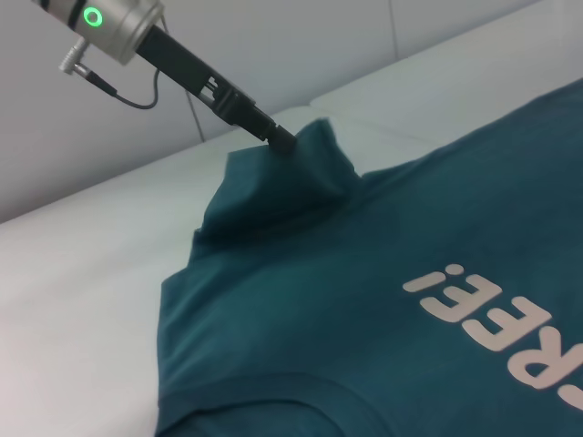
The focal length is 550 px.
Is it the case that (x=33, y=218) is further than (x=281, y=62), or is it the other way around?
(x=281, y=62)

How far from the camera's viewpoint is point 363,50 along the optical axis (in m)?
0.965

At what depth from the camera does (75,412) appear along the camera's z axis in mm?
405

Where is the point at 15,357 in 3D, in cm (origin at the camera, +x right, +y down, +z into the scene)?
(-24.4, 11.9, 48.2)

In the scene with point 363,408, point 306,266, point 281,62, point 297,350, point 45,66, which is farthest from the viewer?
point 281,62

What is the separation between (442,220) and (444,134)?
0.203 m

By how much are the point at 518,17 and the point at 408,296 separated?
2.691 ft

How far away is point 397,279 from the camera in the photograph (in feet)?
1.465

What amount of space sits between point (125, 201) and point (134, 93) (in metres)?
0.181

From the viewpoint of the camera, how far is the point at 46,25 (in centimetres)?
72.7

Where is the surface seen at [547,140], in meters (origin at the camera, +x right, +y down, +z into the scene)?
(0.267, -0.085, 0.594)

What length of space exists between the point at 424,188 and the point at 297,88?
0.430 m

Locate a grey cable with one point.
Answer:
[143, 107]

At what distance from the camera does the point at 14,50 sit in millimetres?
721

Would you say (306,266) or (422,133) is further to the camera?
(422,133)

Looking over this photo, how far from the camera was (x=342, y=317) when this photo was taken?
0.422m

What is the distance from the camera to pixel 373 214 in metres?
0.546

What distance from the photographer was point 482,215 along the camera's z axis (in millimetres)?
499
